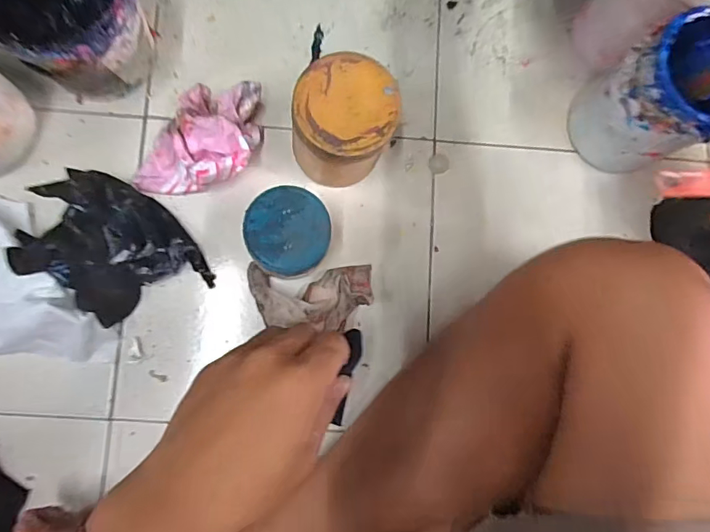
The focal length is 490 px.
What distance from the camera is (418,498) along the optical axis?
1.239 feet

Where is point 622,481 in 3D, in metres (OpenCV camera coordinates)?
(0.172, 0.139, 0.332)

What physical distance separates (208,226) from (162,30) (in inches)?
8.51

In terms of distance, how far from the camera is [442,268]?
1.668 ft

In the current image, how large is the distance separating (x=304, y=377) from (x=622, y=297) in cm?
22.6

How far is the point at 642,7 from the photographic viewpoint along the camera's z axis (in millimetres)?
449

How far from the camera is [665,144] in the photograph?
460 mm

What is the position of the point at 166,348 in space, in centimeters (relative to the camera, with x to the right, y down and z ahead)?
(-18.5, 7.9, 46.7)

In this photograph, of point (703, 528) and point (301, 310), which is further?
point (301, 310)

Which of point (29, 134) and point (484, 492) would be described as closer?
point (484, 492)

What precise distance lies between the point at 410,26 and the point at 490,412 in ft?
1.319

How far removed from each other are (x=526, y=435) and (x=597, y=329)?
3.45 inches

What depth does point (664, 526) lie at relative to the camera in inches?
12.83

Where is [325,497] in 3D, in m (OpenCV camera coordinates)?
(-0.025, 0.188, 0.403)

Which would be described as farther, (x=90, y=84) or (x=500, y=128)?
(x=500, y=128)

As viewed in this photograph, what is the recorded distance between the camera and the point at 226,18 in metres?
0.506

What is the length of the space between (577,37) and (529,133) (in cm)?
12.8

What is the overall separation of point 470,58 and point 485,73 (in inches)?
0.90

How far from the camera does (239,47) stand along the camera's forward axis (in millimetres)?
504

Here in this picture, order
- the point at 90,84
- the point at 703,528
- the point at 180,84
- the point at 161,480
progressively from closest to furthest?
the point at 161,480, the point at 703,528, the point at 90,84, the point at 180,84

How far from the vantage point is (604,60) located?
521 mm

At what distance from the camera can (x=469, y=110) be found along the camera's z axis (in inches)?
20.53

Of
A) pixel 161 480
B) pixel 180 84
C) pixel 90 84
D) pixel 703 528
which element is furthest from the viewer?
pixel 180 84
